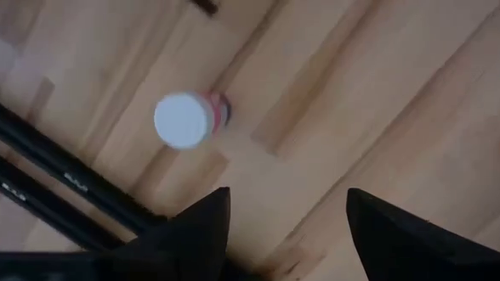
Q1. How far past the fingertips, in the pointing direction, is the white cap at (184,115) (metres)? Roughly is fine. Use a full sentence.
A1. Along where the gripper points, the separation between its tips and the white cap at (184,115) is 0.08 metres.

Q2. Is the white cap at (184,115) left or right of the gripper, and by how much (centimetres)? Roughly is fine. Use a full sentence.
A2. To be in line with the white cap at (184,115), the fingertips should slide 7 centimetres left.

